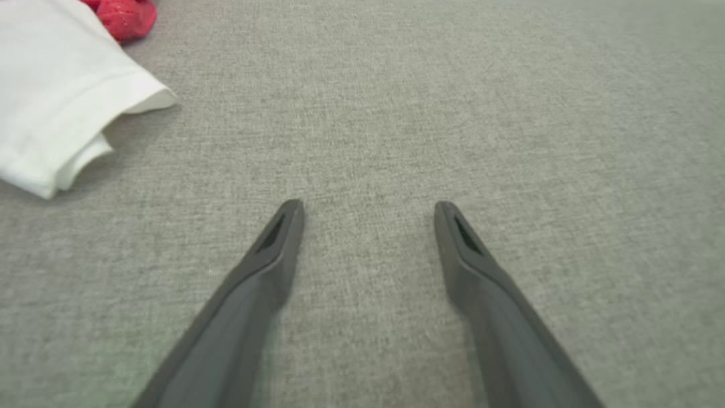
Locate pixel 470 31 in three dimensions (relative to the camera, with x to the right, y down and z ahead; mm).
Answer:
(62, -99, 183)

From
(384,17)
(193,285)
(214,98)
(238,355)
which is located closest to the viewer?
(238,355)

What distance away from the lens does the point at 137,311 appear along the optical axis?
0.08 metres

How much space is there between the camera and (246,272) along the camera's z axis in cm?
7.6

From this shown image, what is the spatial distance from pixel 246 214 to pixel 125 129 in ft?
0.21

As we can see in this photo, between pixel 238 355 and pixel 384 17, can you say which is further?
pixel 384 17

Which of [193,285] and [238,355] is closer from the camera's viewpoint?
[238,355]

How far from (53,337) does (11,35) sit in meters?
0.10

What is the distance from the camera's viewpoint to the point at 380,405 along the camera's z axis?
7.5 centimetres

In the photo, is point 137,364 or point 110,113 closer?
point 137,364

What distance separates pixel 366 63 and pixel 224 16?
93 millimetres

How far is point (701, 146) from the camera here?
0.442 feet

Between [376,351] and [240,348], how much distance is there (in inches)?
1.31

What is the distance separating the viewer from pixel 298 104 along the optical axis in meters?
0.13

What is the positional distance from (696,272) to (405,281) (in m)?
0.09

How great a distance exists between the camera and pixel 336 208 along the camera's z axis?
10.4 centimetres

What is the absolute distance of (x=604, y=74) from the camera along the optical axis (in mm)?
163

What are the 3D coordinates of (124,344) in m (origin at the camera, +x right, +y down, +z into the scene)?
(-0.057, 0.034, 0.077)

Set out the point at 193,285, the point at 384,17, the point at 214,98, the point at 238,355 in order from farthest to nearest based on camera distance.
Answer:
the point at 384,17 → the point at 214,98 → the point at 193,285 → the point at 238,355

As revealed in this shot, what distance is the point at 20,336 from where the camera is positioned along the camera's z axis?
7.6 cm

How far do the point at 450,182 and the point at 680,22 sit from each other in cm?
26.4

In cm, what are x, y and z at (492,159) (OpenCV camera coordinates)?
(4.8, -1.7, 12.0)

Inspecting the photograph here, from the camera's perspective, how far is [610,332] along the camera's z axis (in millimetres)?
88
